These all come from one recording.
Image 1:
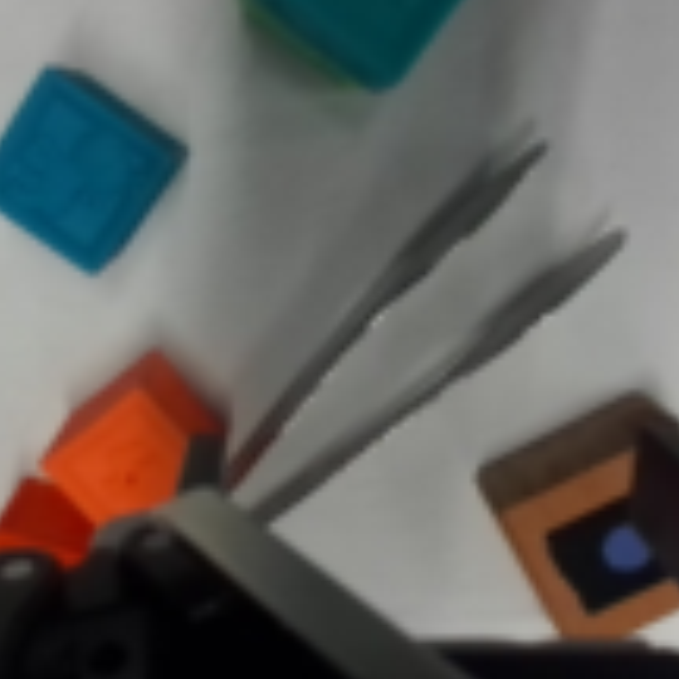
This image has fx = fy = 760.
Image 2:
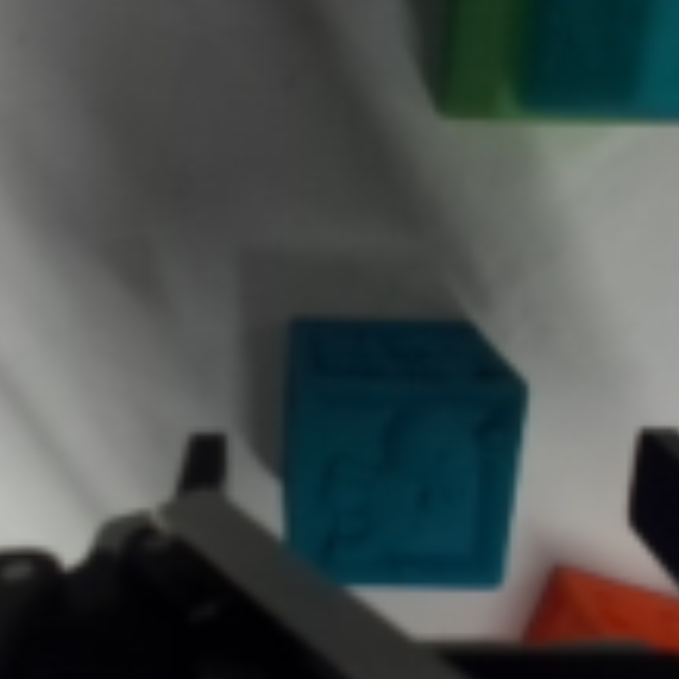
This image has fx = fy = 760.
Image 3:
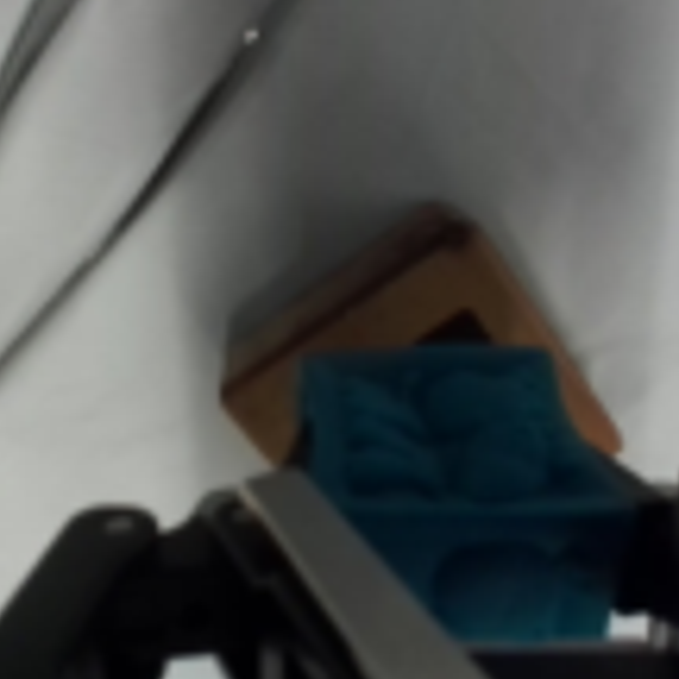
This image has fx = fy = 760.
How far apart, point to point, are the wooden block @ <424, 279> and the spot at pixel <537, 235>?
~59 millimeters
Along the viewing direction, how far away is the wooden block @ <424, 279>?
~204 millimeters
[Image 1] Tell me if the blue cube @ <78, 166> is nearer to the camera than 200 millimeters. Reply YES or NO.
NO
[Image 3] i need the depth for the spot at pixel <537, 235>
~244 millimeters
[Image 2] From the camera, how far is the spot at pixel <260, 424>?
~232 millimeters
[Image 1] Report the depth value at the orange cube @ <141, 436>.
~303 millimeters
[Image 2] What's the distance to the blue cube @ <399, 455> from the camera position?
~185 millimeters
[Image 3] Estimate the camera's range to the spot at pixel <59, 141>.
~223 millimeters
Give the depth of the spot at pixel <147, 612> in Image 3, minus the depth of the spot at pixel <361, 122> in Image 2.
-108 millimeters
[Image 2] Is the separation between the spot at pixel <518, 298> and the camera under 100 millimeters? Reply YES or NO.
NO
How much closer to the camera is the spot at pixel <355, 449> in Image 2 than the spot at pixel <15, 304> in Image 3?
52 millimeters
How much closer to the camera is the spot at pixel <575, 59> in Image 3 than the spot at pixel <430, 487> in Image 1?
141 millimeters
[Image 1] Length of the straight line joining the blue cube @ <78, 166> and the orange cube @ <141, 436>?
~109 millimeters
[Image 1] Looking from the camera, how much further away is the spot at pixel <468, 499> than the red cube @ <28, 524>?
~56 millimeters
